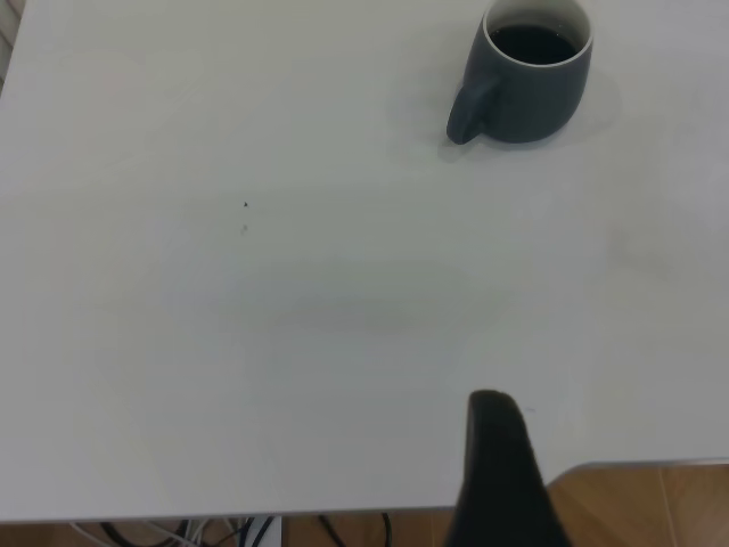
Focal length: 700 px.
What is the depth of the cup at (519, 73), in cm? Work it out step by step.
True size: about 9.0 cm
Edge pixels: (468, 56), (581, 93)
Size in pixels = sqrt((581 - 468)^2 + (93 - 56)^2) = 119 px
Distance = focal length * true size / size in pixels = 700 * 9.0 / 119 = 52.9 cm
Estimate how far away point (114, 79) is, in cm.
60.5
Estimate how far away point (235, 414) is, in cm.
47.3
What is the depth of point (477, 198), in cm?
54.4
